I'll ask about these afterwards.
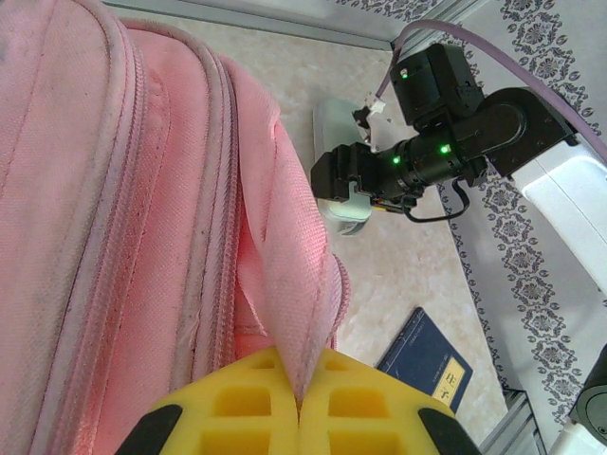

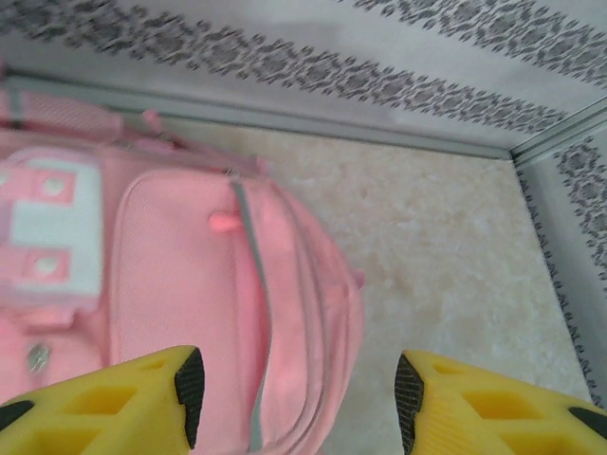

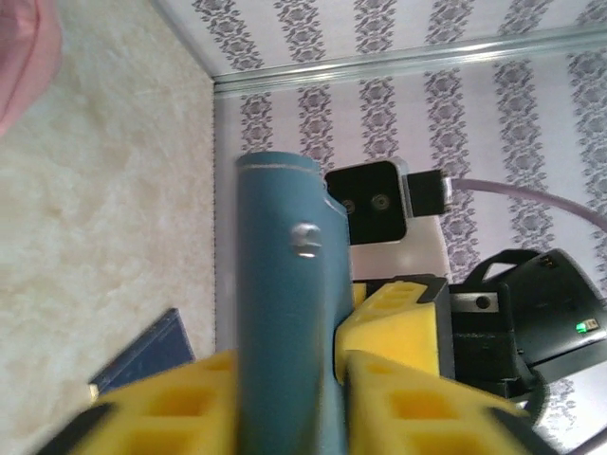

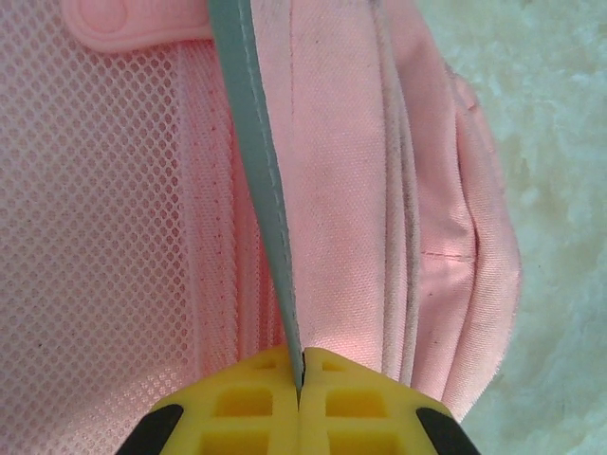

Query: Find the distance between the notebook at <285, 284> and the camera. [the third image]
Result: roughly 7.2cm
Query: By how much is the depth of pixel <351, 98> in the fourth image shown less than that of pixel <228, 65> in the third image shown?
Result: 69.0cm
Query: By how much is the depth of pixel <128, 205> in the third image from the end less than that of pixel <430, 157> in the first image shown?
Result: 8.7cm
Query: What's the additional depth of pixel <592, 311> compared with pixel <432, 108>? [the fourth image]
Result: roughly 16.0cm
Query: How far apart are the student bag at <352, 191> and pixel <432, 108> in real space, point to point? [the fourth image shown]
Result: roughly 5.3cm
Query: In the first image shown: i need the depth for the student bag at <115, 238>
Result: roughly 9.9cm
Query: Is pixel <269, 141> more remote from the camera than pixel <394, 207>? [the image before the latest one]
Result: yep
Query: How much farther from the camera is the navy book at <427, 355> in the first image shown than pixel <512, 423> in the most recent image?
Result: 28.0cm
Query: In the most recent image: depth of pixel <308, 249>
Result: roughly 10.6cm
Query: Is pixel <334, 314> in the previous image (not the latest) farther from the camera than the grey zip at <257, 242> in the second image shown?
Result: nope
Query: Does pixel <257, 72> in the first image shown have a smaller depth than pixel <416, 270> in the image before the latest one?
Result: nope
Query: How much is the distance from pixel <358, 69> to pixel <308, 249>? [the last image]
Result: roughly 5.5cm
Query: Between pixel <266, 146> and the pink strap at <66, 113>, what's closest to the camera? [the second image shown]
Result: the pink strap at <66, 113>
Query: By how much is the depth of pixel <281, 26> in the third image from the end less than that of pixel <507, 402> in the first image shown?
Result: 30.3cm
